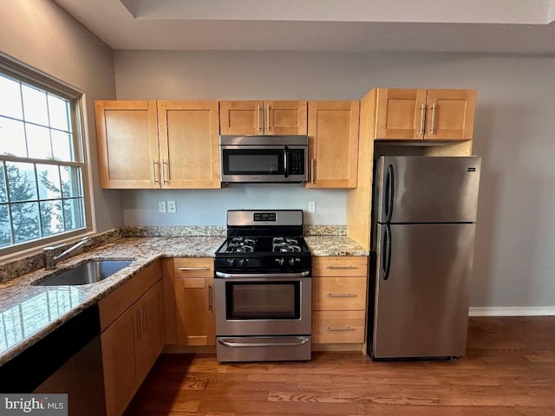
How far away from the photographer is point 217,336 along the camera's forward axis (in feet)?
6.71

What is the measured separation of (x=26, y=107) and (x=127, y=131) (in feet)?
2.17

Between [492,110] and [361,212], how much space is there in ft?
5.68

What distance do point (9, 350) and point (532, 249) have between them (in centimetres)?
398

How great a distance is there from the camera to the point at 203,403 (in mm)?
1707

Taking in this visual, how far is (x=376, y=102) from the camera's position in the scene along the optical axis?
1.97 metres

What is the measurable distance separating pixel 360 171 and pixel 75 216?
7.97 feet

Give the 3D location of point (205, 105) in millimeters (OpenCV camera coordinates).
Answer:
(-636, -902, 2238)

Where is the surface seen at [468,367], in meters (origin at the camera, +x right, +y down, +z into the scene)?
(1.53, 1.28, 2.04)

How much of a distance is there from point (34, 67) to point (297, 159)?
191 cm

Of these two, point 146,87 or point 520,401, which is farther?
point 146,87

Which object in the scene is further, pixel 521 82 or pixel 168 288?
pixel 521 82

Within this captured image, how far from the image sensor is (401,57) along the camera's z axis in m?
2.47

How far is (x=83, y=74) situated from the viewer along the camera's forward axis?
208 cm

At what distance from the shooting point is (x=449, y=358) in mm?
2096

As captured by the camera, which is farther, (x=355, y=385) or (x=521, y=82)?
(x=521, y=82)

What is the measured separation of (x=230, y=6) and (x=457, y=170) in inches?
82.0

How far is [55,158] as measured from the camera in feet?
6.32

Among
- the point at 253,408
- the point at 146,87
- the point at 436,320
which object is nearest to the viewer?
the point at 253,408

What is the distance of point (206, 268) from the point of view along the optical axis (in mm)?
2053

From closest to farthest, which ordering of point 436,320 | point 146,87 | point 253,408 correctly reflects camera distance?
1. point 253,408
2. point 436,320
3. point 146,87

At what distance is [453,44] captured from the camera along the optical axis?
2295mm

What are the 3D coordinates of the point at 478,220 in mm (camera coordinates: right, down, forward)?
(2073, 130, 2633)
